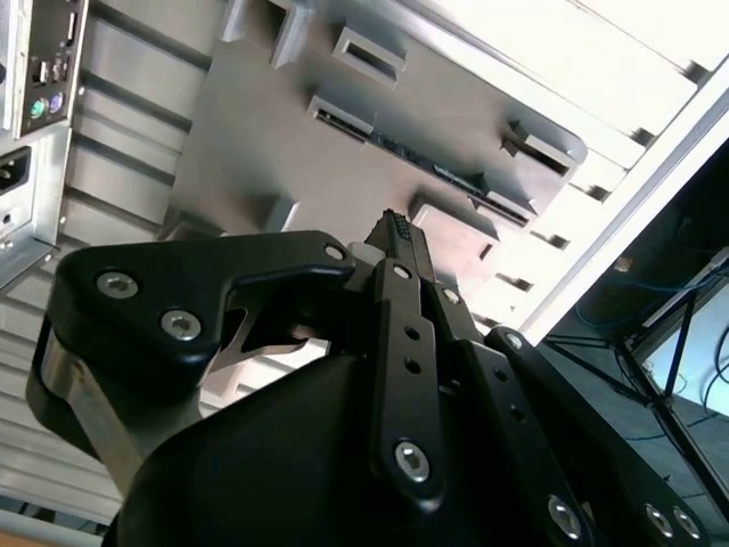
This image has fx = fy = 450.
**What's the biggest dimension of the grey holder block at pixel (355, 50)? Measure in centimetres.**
Approx. 3.3 centimeters.

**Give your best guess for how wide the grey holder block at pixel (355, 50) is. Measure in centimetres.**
Approx. 1.5 centimeters.

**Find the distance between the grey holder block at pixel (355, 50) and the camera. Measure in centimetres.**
Approx. 22.6 centimeters.

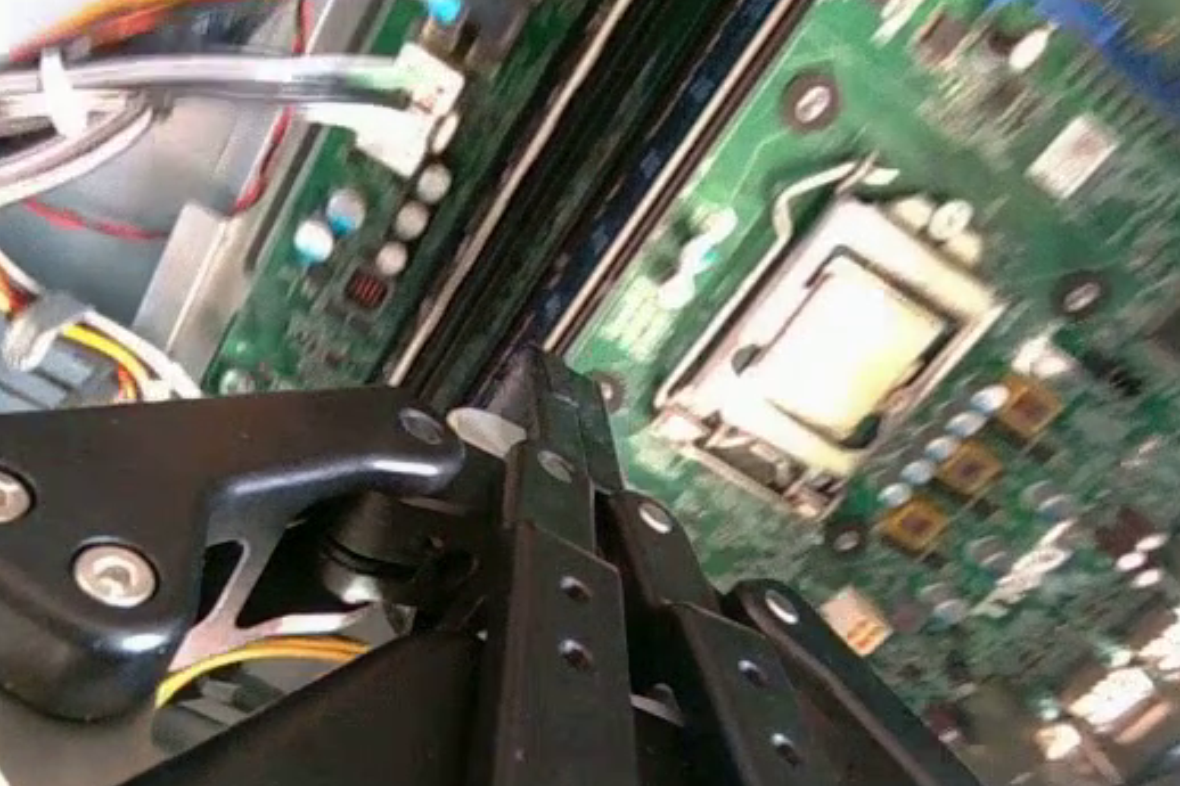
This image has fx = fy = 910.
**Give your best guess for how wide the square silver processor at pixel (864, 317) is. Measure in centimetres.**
Approx. 6.6 centimeters.

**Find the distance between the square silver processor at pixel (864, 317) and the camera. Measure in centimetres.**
Approx. 19.4 centimeters.

